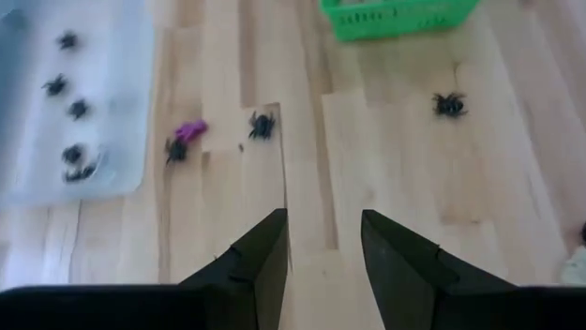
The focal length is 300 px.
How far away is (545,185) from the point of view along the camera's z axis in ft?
0.81

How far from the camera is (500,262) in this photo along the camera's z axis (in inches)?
9.32

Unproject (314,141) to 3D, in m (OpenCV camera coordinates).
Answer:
(0.021, -0.023, 0.299)

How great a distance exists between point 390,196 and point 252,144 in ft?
0.47

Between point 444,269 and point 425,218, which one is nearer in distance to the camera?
point 444,269

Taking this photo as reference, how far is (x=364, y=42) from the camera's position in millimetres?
321

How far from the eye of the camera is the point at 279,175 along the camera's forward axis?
0.29 metres

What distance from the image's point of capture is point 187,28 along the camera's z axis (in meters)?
0.38

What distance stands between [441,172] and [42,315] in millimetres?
282

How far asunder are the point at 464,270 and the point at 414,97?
0.848ft

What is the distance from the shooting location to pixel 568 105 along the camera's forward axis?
262 millimetres

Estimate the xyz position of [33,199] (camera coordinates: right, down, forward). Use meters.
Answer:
(-0.291, 0.038, 0.340)

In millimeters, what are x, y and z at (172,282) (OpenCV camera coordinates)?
(-113, 111, 284)

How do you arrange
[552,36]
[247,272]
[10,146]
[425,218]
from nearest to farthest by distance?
[247,272], [425,218], [552,36], [10,146]

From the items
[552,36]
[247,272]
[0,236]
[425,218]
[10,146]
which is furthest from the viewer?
[10,146]

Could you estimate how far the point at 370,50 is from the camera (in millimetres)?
317

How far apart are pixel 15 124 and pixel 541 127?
1.843ft

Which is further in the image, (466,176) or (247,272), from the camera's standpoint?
(466,176)

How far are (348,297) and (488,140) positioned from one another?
185 millimetres

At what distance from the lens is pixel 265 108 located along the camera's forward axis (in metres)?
0.32

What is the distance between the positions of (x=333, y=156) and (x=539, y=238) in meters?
0.18

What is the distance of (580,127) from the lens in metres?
0.25
